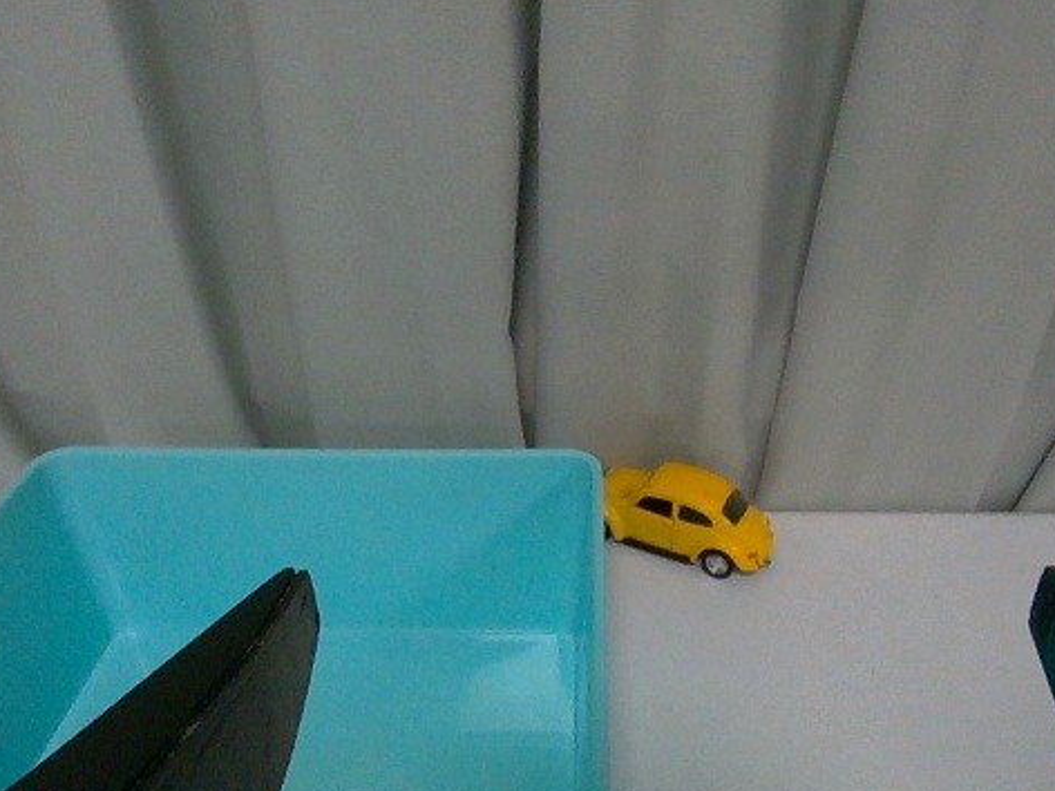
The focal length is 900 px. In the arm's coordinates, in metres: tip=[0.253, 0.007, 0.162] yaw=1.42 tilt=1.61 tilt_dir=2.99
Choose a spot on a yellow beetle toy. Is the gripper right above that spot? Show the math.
Yellow beetle toy: at (691, 521)
Going straight down, the gripper lands: below the picture
Gap right in the picture ≈ 0.053 m
Gap up in the picture ≈ 0.291 m
Picture right, in the arm's axes = (cos(yaw), sin(yaw)) = (cos(1.42), sin(1.42)) = (0.150, 0.989)
Picture up, in the arm's axes = (-sin(yaw), cos(yaw)) = (-0.989, 0.150)
Move = gap right × picture right + gap up × picture up = 0.053 × (0.150, 0.989) + 0.291 × (-0.989, 0.150) = (-0.280, 0.096) m
New position = tip + move = (0.253, 0.007) + (-0.280, 0.096) = (-0.027, 0.103) m
Length of the move = √((-0.280)² + 0.096²) = 0.296 m
Lined up (within 0.02 m)? 0.296 ≥ 0.02, so no
